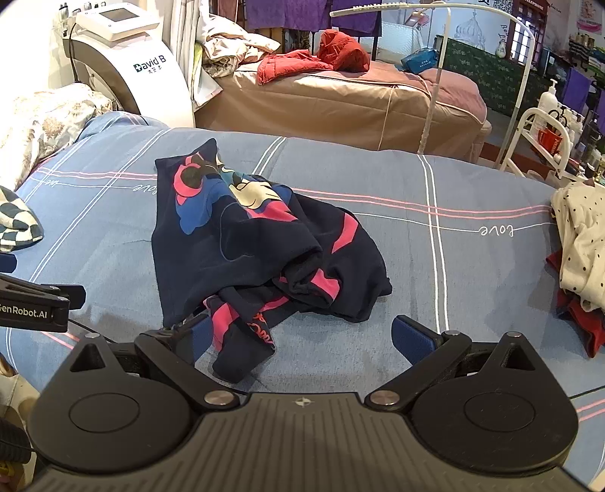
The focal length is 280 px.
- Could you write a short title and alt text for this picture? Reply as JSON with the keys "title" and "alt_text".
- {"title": "Robot facing a crumpled garment on a bed", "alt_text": "Dark robot hardware in front of a bed with a blue cover, where a crumpled navy garment with pink details lies, with another bed and a white machine behind."}
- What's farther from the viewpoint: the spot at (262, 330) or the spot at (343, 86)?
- The spot at (343, 86)
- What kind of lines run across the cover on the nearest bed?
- Thin white and pink stripes
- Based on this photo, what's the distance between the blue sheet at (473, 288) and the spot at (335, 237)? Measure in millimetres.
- 212mm
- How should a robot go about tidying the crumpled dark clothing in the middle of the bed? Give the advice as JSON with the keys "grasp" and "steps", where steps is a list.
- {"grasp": "Pinch a single layer of fabric near an edge, without catching the bed cover", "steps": ["Lift the garment gently to loosen the bunched folds", "Lay it flat and spread out the sleeves", "Smooth the creases", "Fold the sleeves in, then fold the body over"]}
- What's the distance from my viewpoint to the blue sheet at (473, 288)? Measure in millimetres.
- 345mm
